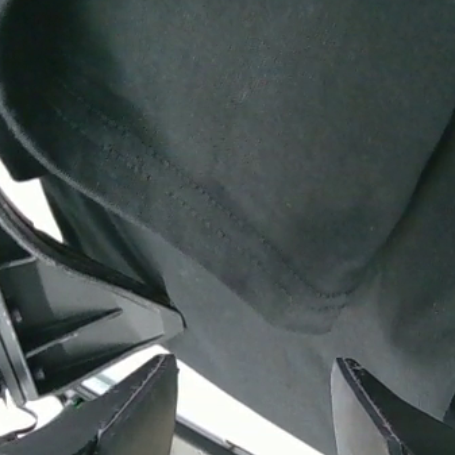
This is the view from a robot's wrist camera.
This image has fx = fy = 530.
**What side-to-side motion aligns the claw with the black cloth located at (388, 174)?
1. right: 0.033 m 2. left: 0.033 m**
1

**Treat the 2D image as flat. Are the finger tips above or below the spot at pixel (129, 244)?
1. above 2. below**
2

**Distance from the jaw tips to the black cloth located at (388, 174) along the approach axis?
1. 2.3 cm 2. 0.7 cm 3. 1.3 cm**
1

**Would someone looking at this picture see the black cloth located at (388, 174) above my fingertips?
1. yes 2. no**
1

